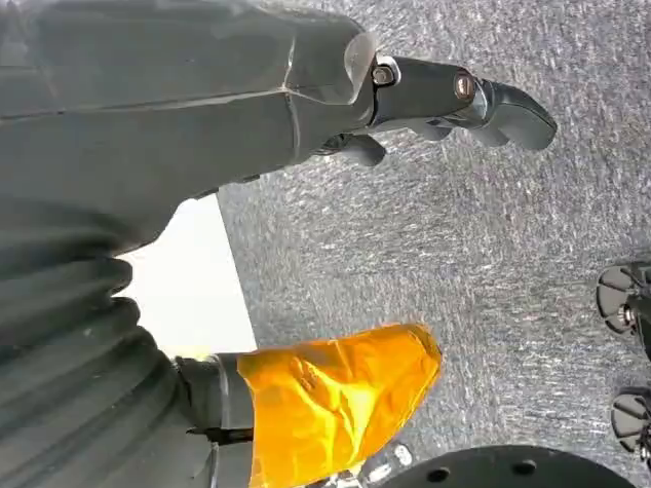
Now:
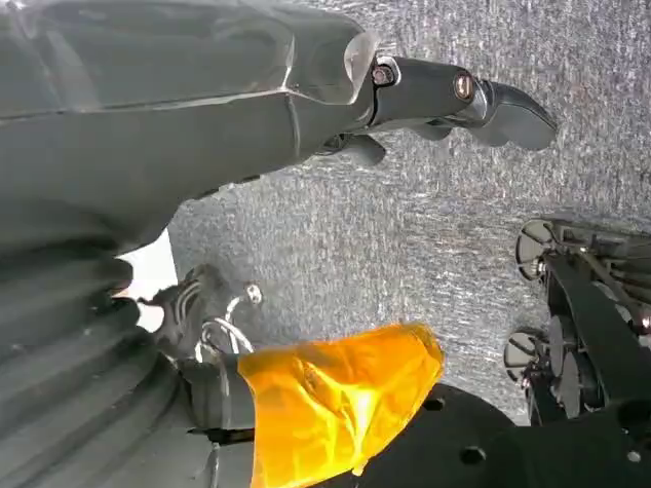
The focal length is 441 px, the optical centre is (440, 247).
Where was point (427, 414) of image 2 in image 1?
[516, 477]
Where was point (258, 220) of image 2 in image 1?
[335, 323]
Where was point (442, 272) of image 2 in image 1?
[524, 343]
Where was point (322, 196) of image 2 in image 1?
[392, 288]
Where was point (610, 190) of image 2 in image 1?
out of view
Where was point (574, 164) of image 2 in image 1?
[638, 201]
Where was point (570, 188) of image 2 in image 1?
[640, 227]
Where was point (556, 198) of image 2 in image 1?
[627, 240]
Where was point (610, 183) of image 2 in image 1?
out of view
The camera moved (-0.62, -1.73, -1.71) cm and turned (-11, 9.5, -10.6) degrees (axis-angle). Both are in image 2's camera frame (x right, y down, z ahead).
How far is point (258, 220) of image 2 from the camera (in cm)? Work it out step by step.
Match in image 1: (335, 323)
Lens distortion: small
Without the rotation = (335, 323) rotated by (11, -9.5, 10.6) degrees = (250, 211)
Parallax in y = 211 - 220 = -9 px, too small to triangulate
Depth by eye ~ 100.3 cm
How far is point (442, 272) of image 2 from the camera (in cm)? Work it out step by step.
Match in image 1: (524, 343)
Lens distortion: small
Without the rotation = (524, 343) rotated by (11, -9.5, 10.6) degrees = (438, 263)
Parallax in y = 263 - 272 = -9 px, too small to triangulate
Depth by eye ~ 78.3 cm
